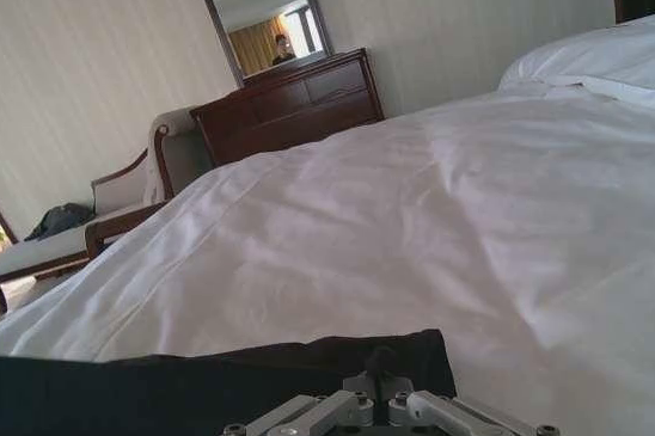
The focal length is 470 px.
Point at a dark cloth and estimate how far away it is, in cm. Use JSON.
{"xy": [68, 215], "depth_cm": 347.2}
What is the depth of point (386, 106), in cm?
332.2
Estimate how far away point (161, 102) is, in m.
3.421
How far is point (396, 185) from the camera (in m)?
0.687
